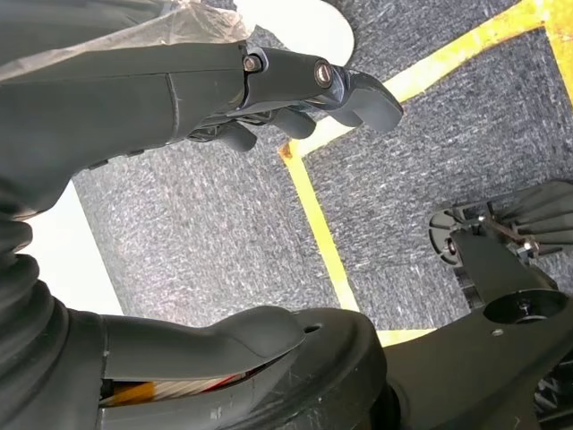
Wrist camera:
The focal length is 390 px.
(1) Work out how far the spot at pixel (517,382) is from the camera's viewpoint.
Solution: It's 17.6 cm away.
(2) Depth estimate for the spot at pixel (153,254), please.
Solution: Looks like 139.8 cm.
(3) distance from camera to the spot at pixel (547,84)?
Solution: The depth is 51.7 cm.
